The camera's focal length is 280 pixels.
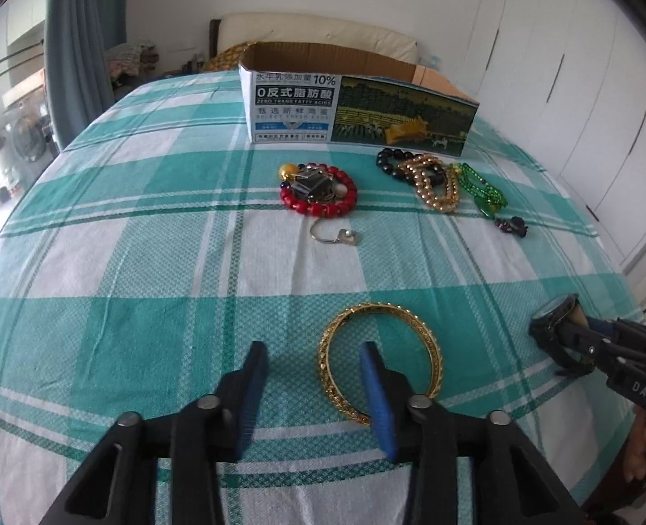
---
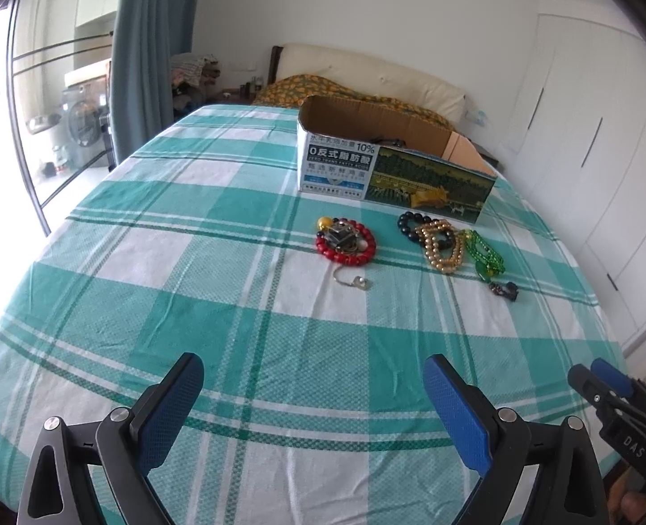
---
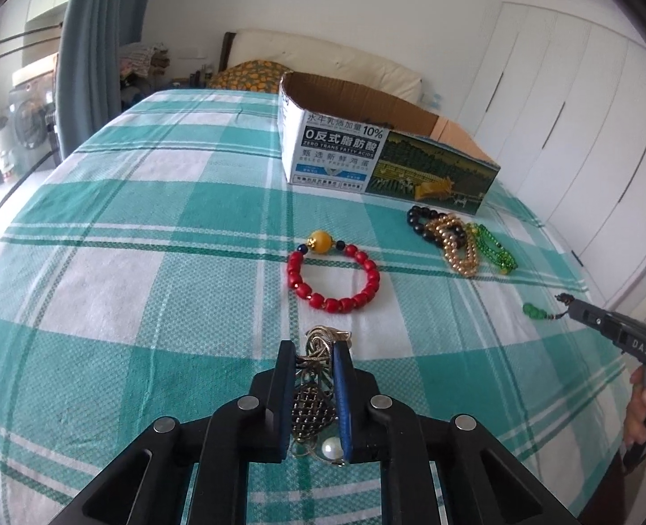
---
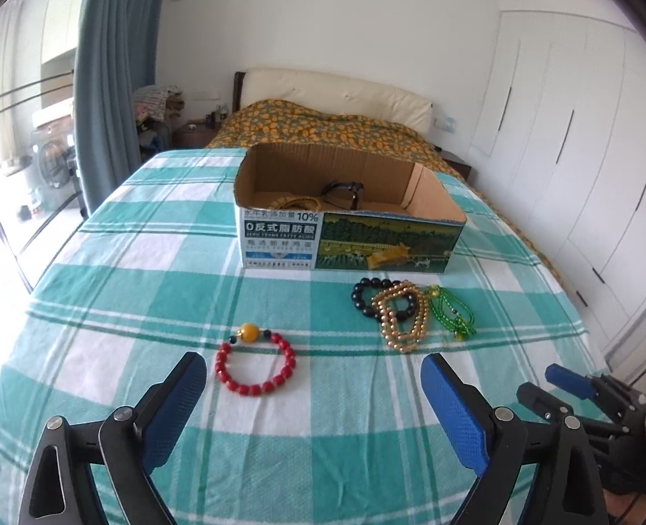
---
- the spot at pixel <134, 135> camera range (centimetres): 139.8
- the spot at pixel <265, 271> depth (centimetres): 31.8
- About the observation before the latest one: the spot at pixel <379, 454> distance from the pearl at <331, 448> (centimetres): 5.7
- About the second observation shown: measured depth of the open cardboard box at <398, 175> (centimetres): 33.0
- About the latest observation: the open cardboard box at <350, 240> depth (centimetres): 30.9
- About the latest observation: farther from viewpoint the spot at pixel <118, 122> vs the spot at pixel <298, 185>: spot at pixel <118, 122>
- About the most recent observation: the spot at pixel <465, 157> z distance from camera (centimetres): 259.4
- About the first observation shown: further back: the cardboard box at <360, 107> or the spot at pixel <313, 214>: cardboard box at <360, 107>
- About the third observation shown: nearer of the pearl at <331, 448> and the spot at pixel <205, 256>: pearl at <331, 448>
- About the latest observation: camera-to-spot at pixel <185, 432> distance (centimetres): 16.2
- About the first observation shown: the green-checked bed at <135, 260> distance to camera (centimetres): 15.1
